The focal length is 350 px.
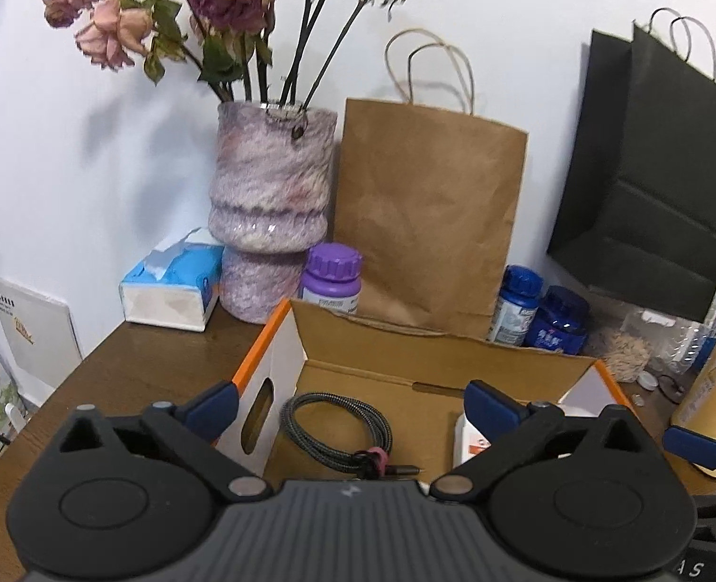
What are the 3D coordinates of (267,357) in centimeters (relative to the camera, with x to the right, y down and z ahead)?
(-6.8, 5.0, 25.5)

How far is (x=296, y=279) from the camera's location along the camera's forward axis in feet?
1.277

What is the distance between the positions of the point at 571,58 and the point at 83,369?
0.661 metres

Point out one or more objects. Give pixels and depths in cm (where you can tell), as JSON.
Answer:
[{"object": "open cardboard box", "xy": [430, 354], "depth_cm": 32.3}, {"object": "coiled braided cable", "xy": [340, 425]}]

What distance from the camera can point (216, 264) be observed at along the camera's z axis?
392mm

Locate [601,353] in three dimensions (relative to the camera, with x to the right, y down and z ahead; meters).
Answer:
(0.329, 0.083, 0.388)

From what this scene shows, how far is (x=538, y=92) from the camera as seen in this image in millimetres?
346

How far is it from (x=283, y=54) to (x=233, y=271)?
27.3 centimetres

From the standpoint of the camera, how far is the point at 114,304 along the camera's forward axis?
550 millimetres

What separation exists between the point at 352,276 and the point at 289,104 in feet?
0.580

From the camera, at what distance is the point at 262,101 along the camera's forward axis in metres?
0.278

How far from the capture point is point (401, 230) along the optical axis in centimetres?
37.0

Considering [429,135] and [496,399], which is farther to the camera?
[429,135]

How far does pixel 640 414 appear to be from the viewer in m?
0.332

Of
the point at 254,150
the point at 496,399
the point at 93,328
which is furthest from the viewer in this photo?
the point at 93,328

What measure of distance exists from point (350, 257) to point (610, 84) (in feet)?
1.198

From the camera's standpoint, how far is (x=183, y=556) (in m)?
0.036
